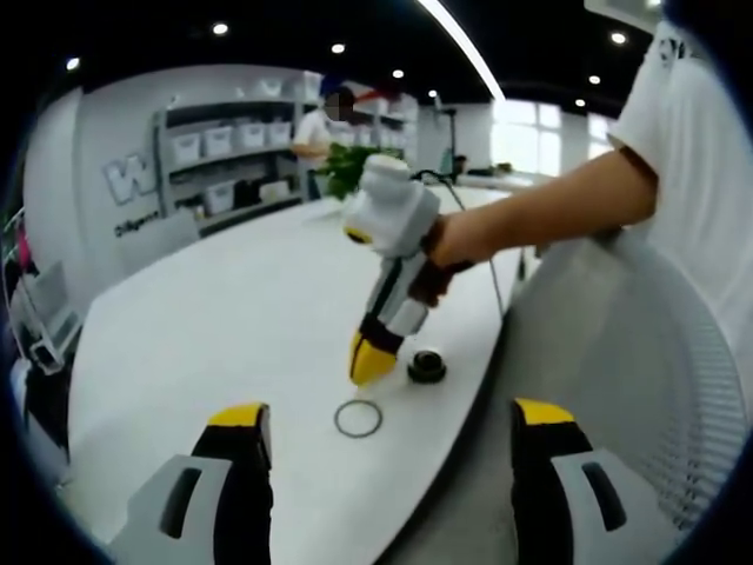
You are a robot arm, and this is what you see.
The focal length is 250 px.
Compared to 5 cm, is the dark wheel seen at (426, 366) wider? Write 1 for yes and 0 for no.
0
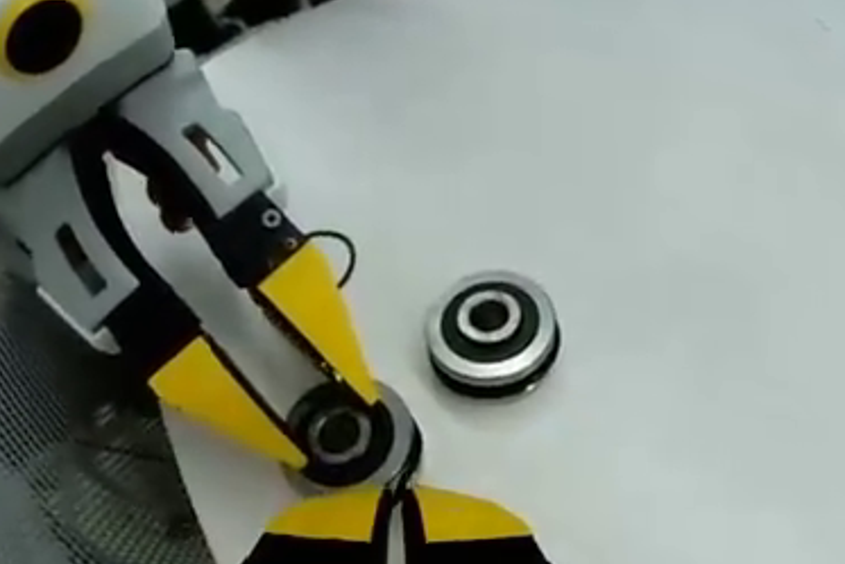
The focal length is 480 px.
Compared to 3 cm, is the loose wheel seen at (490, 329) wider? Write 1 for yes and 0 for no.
1
